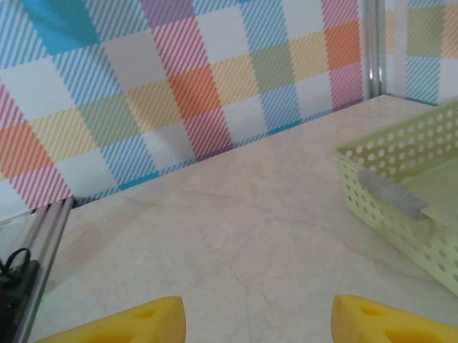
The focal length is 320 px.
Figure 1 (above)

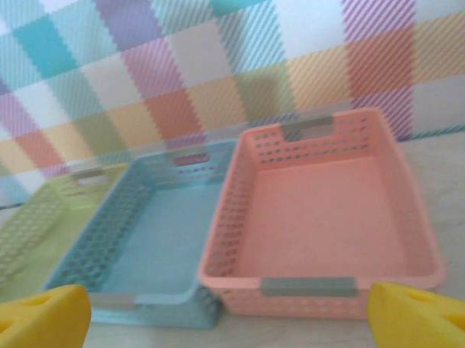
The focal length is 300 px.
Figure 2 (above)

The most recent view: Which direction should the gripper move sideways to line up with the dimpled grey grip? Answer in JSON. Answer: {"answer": "right"}
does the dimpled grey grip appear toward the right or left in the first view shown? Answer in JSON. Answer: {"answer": "right"}
